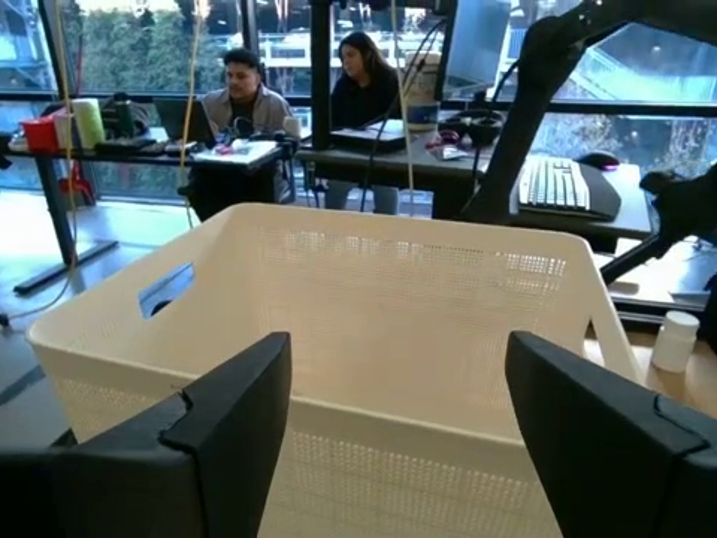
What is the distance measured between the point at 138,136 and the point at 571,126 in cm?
255.6

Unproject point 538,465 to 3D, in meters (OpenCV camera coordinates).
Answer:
(0.034, 0.037, 0.092)

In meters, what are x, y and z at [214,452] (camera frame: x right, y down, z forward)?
(-0.019, 0.024, 0.063)

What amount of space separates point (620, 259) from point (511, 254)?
0.958 feet

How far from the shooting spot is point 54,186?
8.485 ft

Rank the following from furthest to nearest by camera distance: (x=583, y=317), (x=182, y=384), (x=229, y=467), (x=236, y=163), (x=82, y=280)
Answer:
(x=82, y=280), (x=236, y=163), (x=583, y=317), (x=182, y=384), (x=229, y=467)

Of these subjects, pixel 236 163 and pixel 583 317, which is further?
pixel 236 163

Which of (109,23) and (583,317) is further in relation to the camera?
(109,23)

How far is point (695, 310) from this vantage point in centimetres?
72.9

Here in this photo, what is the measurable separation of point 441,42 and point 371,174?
375 millimetres

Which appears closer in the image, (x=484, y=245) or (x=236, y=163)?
(x=484, y=245)

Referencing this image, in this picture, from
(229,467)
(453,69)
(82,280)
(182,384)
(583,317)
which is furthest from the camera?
(82,280)

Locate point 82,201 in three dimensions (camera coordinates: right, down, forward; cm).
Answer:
(-212.2, -52.3, 364.4)

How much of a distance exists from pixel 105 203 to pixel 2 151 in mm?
1676

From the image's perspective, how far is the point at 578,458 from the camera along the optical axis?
0.08m

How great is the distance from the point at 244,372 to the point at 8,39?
4639mm

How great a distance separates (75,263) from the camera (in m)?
2.83

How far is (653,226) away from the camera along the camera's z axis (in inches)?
35.60

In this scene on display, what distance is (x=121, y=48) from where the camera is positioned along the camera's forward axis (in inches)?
132.82

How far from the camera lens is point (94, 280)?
269.3 cm

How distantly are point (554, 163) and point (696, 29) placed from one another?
74.3cm

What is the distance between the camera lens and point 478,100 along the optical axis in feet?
4.51

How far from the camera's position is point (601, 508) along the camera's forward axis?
7.3cm
